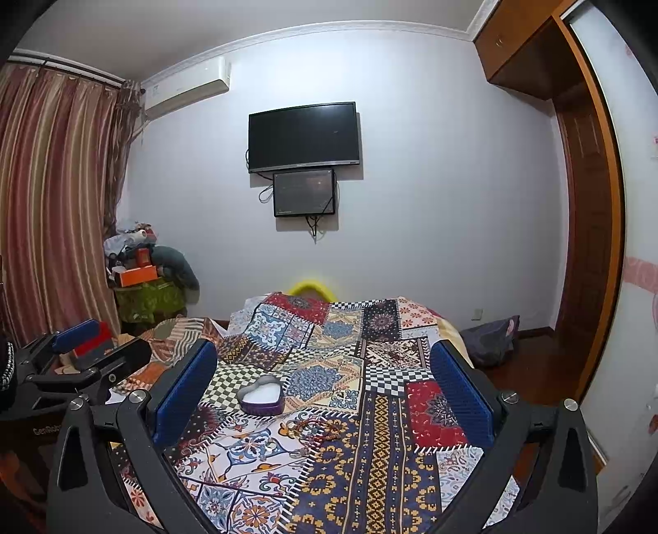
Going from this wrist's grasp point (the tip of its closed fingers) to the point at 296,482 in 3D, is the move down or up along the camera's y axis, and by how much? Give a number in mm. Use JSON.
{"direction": "down", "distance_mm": 223}

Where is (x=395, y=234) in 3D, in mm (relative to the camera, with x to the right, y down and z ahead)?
(473, -236, 1556)

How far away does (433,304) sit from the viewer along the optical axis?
1615 mm

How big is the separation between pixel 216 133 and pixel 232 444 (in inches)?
75.40

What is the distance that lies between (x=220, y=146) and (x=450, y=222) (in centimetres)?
168.8

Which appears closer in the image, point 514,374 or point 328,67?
point 514,374

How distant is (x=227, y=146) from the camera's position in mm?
1586

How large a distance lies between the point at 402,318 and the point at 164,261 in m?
1.56

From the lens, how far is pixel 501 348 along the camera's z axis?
1.24m

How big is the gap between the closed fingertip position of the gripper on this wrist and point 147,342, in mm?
112

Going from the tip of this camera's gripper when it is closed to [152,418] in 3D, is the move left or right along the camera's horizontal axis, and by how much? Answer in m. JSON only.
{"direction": "left", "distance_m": 0.059}

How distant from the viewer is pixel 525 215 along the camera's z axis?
136.4 cm

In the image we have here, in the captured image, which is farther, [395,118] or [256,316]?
[395,118]

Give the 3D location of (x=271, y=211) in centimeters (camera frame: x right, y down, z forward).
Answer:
(-32.8, -40.1, 164.0)

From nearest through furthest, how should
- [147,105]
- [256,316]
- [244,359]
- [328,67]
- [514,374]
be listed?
1. [244,359]
2. [256,316]
3. [514,374]
4. [328,67]
5. [147,105]

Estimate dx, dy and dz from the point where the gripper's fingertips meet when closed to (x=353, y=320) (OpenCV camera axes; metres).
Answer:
(0.127, 0.152, 0.841)

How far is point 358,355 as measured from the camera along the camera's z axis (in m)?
0.64

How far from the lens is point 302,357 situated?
0.71 metres

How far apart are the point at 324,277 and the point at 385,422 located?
4.361 ft

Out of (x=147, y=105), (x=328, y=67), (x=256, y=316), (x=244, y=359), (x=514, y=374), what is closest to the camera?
(x=244, y=359)

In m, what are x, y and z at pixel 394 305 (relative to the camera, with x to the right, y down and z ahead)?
(0.289, 0.132, 0.959)

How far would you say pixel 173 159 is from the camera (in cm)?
165.8

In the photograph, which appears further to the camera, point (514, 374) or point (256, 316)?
point (514, 374)

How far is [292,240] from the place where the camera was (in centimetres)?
166.2

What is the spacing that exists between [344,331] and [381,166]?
1.09 meters

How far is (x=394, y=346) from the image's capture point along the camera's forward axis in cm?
75.3

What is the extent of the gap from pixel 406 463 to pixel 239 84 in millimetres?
2202
